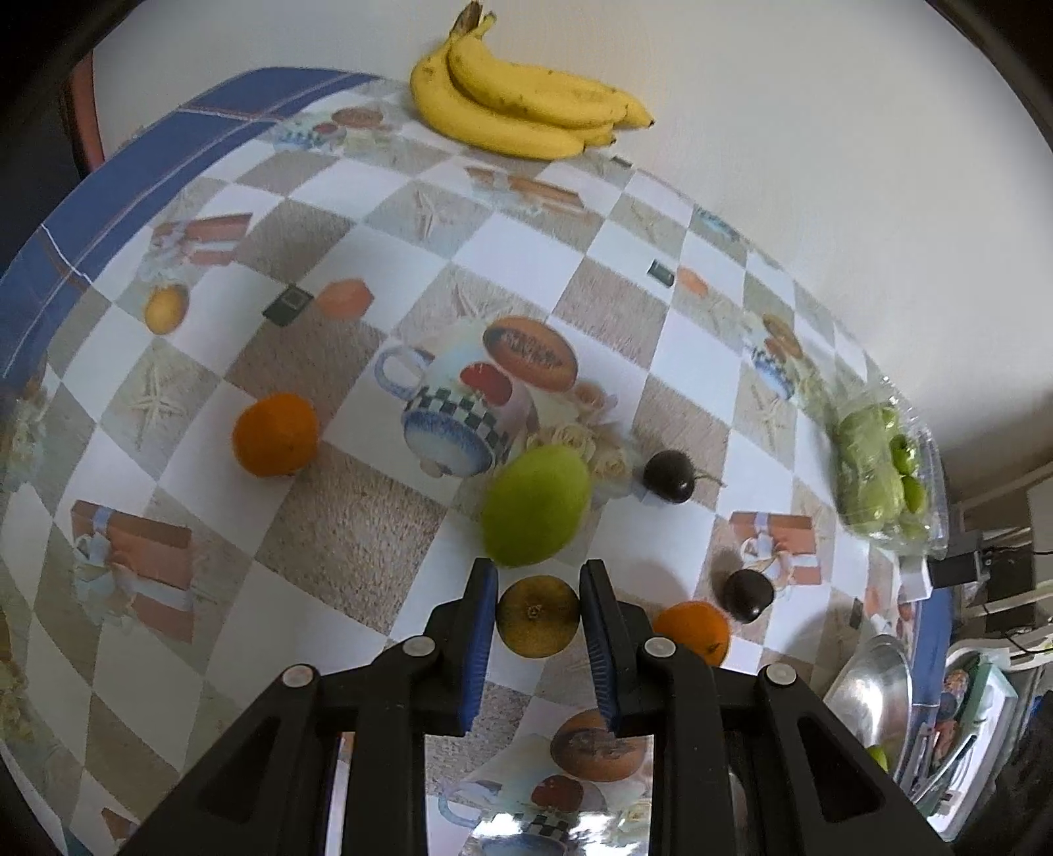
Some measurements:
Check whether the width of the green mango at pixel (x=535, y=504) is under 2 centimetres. No.
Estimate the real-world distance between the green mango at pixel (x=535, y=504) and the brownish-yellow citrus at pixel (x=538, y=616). 4.6 centimetres.
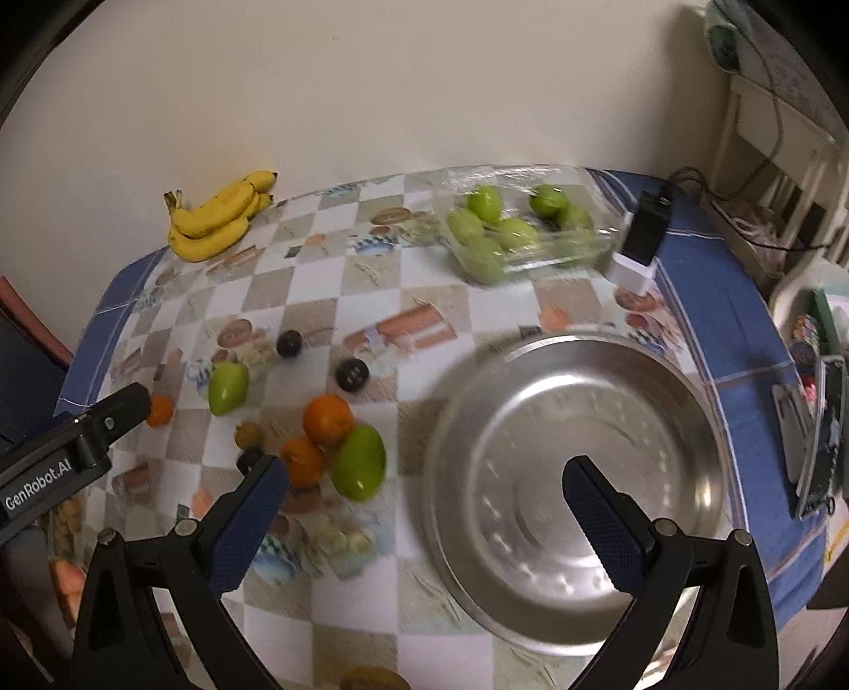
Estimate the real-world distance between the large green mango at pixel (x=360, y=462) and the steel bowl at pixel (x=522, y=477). 11.6 centimetres.
